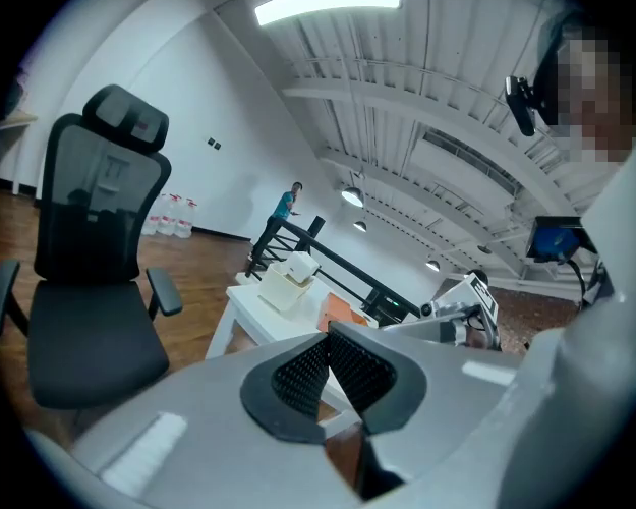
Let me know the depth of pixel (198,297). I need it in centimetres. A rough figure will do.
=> Approximately 123 centimetres.
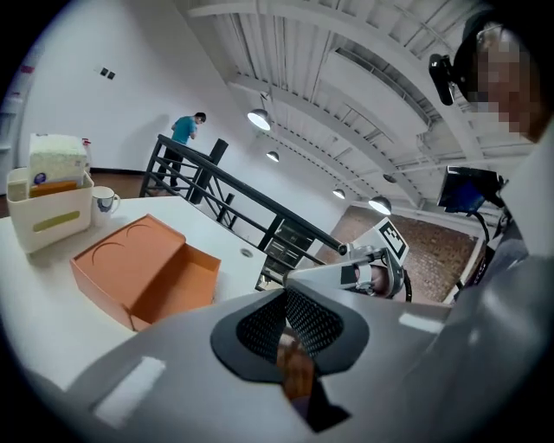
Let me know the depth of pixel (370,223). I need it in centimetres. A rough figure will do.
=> Approximately 396 centimetres.
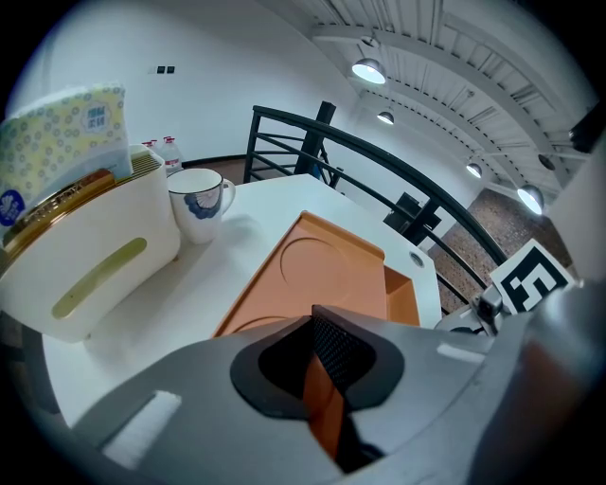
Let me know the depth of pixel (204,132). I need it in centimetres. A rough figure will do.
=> Approximately 151 centimetres.
